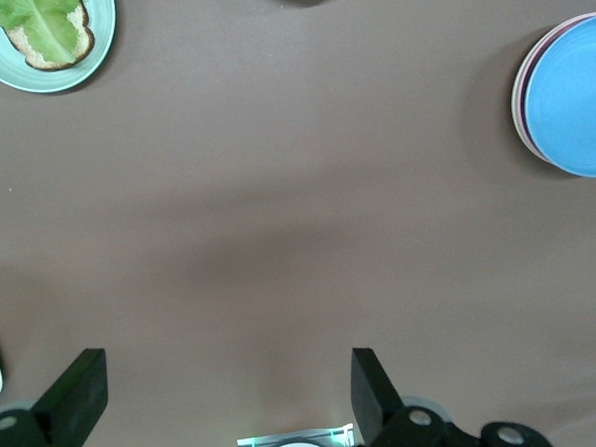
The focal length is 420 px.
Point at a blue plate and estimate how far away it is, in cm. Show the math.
Position in the image: (561, 89)
Edges: (560, 36), (560, 167)
Size in the image = 167 - 36 = 131 px
Real size ≈ 17.0 cm
Distance from the camera = focal length × real size / size in the image = 420 × 17.0 / 131 = 54.5 cm
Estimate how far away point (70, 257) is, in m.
0.60
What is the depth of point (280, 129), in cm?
56.5
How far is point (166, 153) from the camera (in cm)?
57.1
